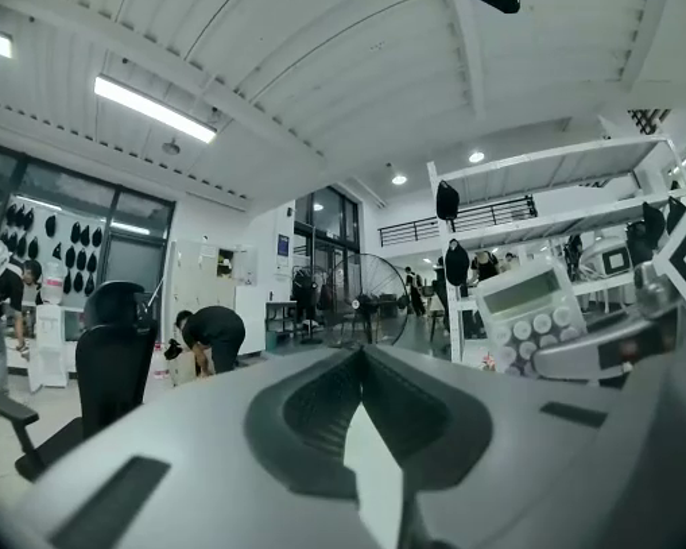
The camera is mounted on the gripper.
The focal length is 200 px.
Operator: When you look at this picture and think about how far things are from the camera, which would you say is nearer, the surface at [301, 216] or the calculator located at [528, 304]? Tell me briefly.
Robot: The calculator located at [528, 304], by the look of it.
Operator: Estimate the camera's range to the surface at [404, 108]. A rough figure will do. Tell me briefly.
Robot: I'd say 5 ft.
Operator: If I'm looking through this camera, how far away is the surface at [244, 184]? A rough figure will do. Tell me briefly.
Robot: I'd say 9 ft.
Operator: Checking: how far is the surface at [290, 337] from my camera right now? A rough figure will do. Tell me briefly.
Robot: 13 ft.
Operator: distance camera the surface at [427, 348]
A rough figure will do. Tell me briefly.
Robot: About 8 ft.
